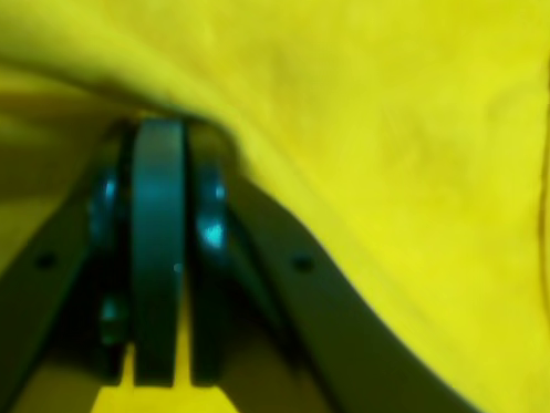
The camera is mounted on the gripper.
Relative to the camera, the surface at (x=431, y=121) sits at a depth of 12.4 centimeters.
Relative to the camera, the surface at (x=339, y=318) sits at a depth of 7.4 centimeters.
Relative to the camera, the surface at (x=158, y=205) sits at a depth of 8.4 centimeters.
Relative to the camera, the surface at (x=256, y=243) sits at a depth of 8.5 centimeters.
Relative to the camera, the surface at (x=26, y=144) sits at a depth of 9.8 centimeters.
